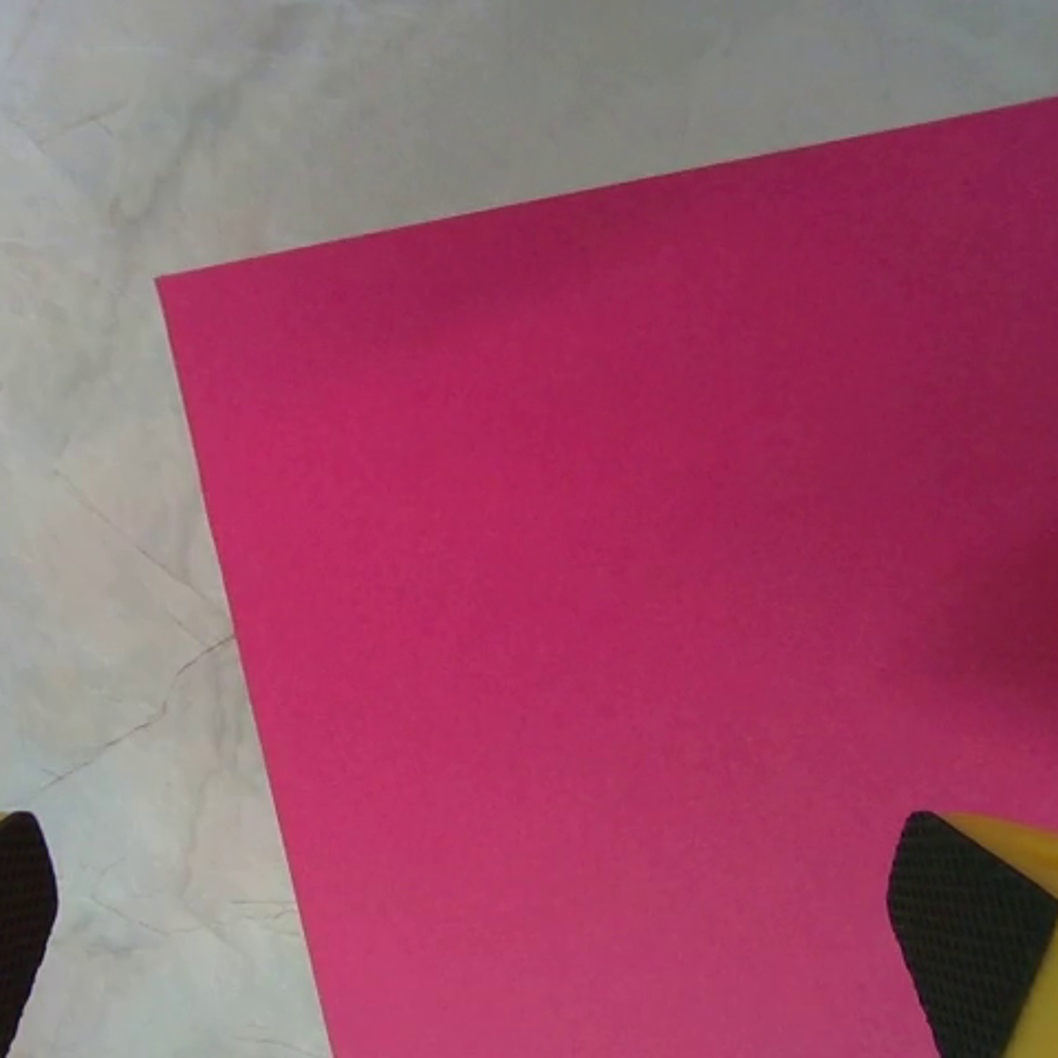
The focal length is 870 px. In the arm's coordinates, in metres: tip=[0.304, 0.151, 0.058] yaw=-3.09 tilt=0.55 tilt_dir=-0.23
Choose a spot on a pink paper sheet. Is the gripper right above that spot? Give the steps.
Pink paper sheet: pixel (686, 527)
Spot straight below the gripper: (631, 674)
Error right in the picture ≈ 0.007 m
Error up in the picture ≈ 0.025 m
Picture right, in the arm's axes = (cos(yaw), sin(yaw)) = (cos(-3.09), sin(-3.09)) = (-0.999, -0.052)
Picture up, in the arm's axes = (-sin(yaw), cos(yaw)) = (0.052, -0.999)
Move = error right · picture right + error up · picture up = 0.007 · (-0.999, -0.052) + 0.025 · (0.052, -0.999) = (-0.006, -0.025) m
Goal = tip + move = (0.304, 0.151) + (-0.006, -0.025) = (0.298, 0.126) m
Length of the move = √((-0.006)² + (-0.025)²) = 0.026 m
Lined up (within 0.02 m)? 0.026 ≥ 0.02, so no
